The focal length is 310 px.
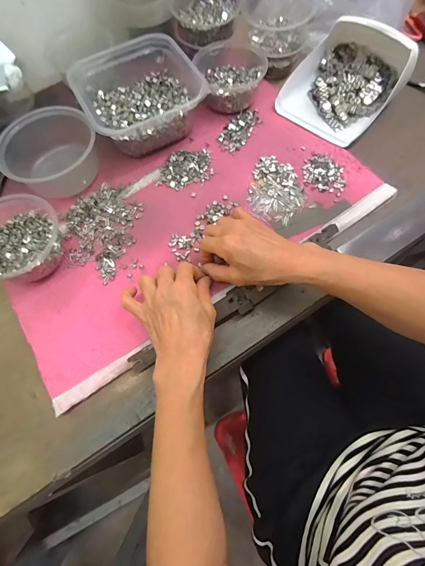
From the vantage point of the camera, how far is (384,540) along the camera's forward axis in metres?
0.219

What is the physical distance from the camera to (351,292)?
0.329 metres

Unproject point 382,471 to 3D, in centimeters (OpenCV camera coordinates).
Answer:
(18.1, 20.0, 32.9)

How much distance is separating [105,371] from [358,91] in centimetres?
55.7

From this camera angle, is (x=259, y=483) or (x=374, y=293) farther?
(x=259, y=483)

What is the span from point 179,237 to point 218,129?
0.681 ft

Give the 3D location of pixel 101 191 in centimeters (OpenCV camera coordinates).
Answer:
(-16.5, -13.7, 46.4)

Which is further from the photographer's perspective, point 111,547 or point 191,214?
point 111,547

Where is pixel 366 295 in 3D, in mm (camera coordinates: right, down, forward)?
(160, 14, 324)

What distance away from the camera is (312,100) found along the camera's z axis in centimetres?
51.1

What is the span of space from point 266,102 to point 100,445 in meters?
0.559

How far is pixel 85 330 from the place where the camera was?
391 mm

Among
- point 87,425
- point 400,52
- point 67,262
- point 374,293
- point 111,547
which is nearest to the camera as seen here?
point 374,293

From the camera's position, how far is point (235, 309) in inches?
14.94

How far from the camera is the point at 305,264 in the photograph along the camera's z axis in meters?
0.331

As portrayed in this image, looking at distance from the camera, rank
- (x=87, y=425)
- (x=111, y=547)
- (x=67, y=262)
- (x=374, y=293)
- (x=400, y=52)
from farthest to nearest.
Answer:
(x=111, y=547), (x=400, y=52), (x=67, y=262), (x=87, y=425), (x=374, y=293)

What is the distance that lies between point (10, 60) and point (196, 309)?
0.500 metres

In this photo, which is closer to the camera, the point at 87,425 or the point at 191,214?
the point at 87,425

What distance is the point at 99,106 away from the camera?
49.3 centimetres

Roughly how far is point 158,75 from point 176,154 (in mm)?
151

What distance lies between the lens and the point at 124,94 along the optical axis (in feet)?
1.674

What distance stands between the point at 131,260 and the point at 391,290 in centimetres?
31.3

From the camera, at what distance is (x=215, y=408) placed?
104.3 cm
